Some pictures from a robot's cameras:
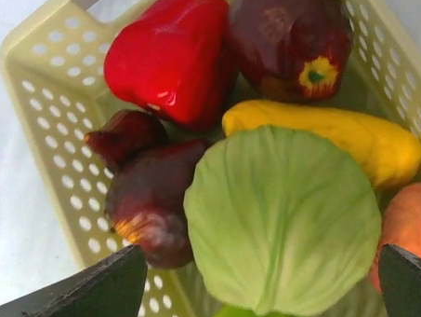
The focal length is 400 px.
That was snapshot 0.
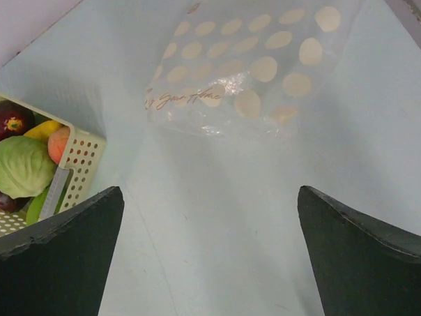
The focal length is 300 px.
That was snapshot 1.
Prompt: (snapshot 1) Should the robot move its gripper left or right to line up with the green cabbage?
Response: left

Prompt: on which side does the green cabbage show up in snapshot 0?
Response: right

